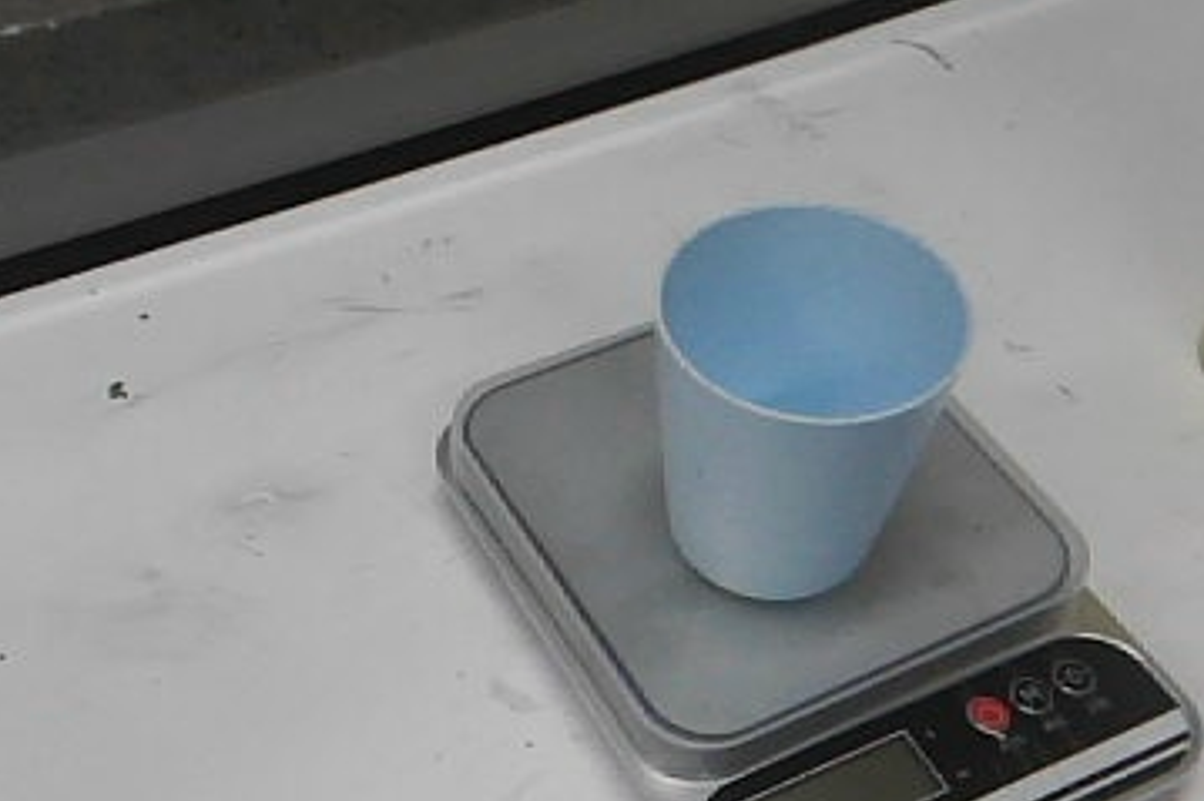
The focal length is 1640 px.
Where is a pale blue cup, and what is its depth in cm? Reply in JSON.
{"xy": [813, 320], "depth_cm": 43.3}
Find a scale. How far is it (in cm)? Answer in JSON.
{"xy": [873, 752], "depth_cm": 43.4}
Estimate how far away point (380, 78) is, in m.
0.579
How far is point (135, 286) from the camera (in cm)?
56.8
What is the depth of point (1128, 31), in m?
0.679
